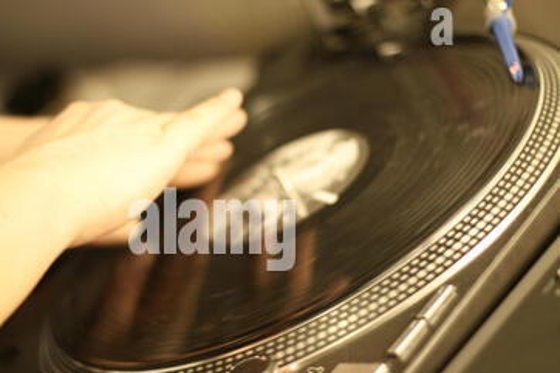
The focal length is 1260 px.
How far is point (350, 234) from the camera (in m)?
0.630
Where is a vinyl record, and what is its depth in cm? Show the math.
Pixel: (336, 240)
Endpoints: (71, 356), (508, 78)
Apparent size = √((508 - 71)² + (356 - 78)²) = 518 px
Real size ≈ 27.0 cm
Distance from the camera = focal length × real size / apparent size = 1260 × 27.0 / 518 = 65.7 cm
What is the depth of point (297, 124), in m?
0.775
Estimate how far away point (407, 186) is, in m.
0.635
